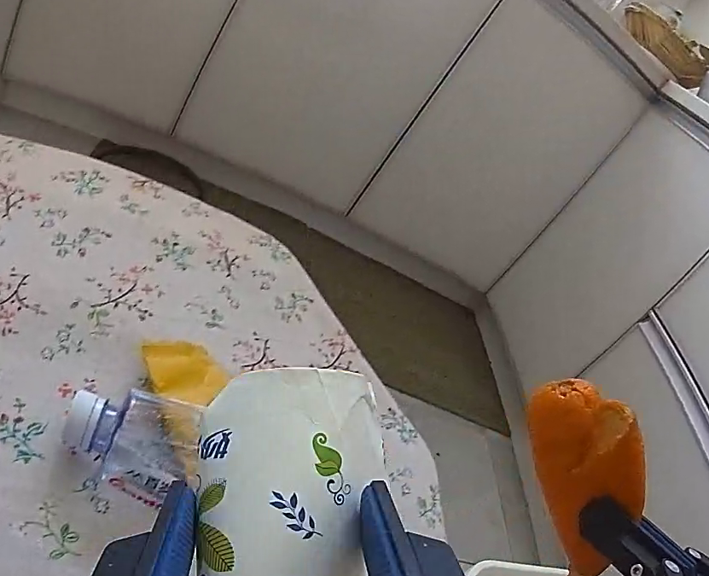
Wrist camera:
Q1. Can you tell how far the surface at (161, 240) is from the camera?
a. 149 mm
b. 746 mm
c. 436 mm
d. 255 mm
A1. c

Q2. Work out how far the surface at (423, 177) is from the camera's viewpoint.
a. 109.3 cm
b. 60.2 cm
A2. a

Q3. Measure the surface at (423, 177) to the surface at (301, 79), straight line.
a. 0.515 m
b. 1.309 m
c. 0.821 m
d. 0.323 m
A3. d

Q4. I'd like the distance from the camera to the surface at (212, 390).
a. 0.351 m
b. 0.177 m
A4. a

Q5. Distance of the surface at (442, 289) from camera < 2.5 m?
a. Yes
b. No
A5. a

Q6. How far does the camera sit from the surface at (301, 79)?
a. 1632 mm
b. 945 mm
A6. b

